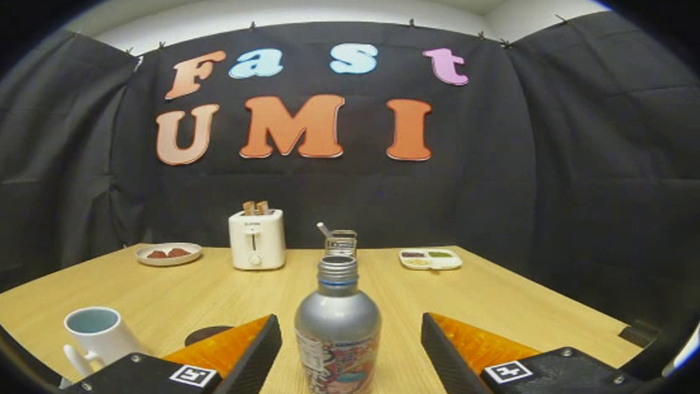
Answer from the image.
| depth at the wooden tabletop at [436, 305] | 455 mm |
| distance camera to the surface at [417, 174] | 914 mm |
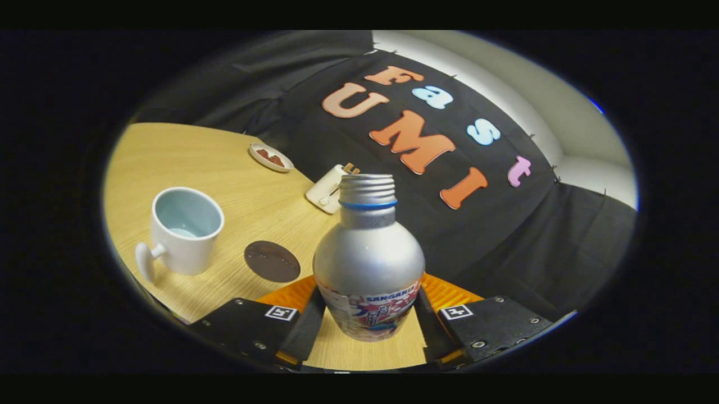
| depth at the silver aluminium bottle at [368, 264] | 87 mm |
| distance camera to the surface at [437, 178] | 786 mm |
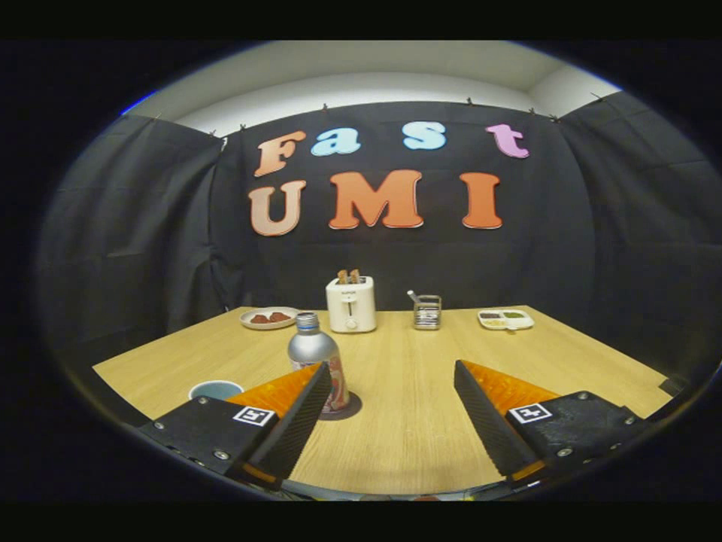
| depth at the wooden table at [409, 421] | 286 mm |
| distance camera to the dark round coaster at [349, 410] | 324 mm |
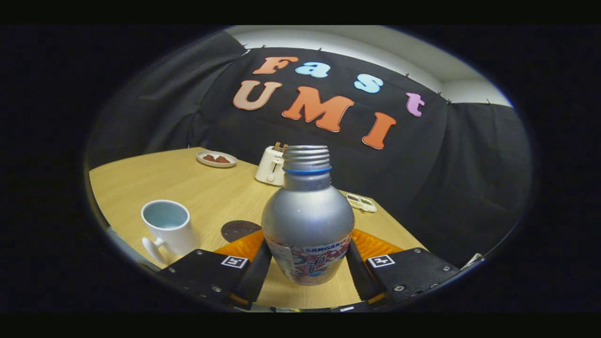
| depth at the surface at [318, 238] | 85 mm |
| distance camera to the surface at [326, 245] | 87 mm |
